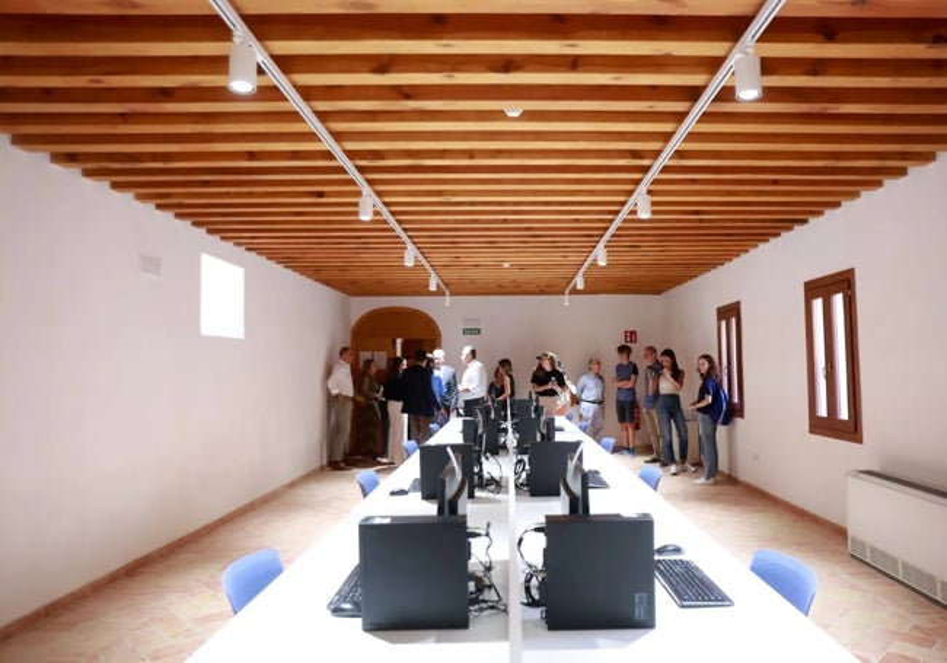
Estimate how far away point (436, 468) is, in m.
3.57
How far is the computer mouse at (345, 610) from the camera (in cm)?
201.6
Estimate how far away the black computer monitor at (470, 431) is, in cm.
497.3
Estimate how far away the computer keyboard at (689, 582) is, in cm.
219.3
